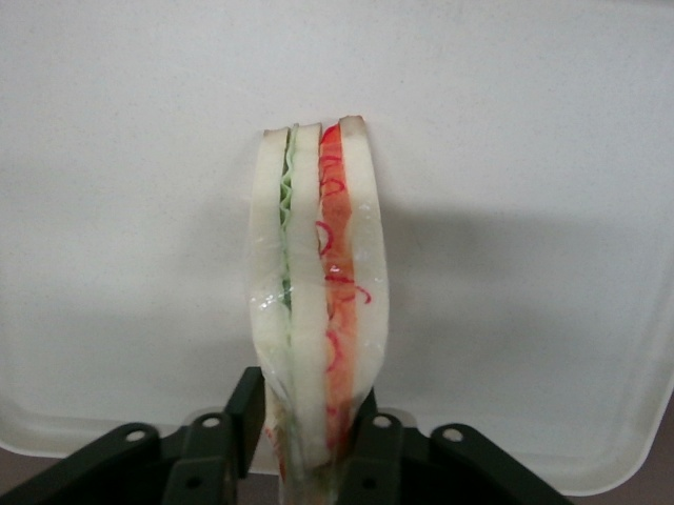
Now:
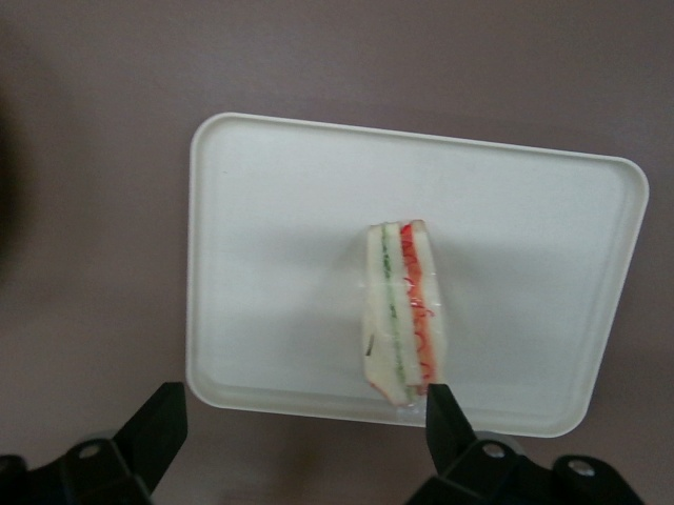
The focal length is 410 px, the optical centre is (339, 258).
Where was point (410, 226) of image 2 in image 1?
[338, 129]
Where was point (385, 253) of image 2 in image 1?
[286, 176]
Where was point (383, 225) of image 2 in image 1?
[290, 130]
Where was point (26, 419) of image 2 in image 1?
out of view
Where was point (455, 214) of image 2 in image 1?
[425, 108]
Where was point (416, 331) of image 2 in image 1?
[330, 332]
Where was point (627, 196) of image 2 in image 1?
out of view
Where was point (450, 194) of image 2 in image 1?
[415, 68]
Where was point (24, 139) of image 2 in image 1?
out of view
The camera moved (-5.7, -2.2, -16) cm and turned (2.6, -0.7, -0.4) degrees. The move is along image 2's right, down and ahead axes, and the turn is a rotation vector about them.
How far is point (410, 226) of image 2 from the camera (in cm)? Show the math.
In image 1: (338, 129)
Lens distortion: small
With the camera's turn undone = (338, 129) rotated by (-2.6, 0.7, 0.4) degrees = (344, 149)
Parallax in y = 149 − 226 = -77 px
Pixels from centre = 149 − 258 = -109 px
Depth = (focal length × move down − pixels from centre × move ahead) ÷ parallax = (410 × (-2.2) − (-109) × (-16)) ÷ (-77) = (-902 − 1744) ÷ (-77) = -2646 ÷ (-77) = 34.4 cm
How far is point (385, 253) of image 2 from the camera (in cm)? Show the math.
In image 1: (286, 176)
Lens distortion: small
With the camera's turn undone = (286, 176) rotated by (-2.6, 0.7, 0.4) degrees = (292, 195)
Parallax in x = 292 − 385 = -93 px
Pixels from centre = 292 − 339 = -47 px
Depth = (focal length × move right − pixels from centre × move ahead) ÷ parallax = (410 × (-5.7) − (-47) × (-16)) ÷ (-93) = (-2337 − 752) ÷ (-93) = -3089 ÷ (-93) = 33.2 cm
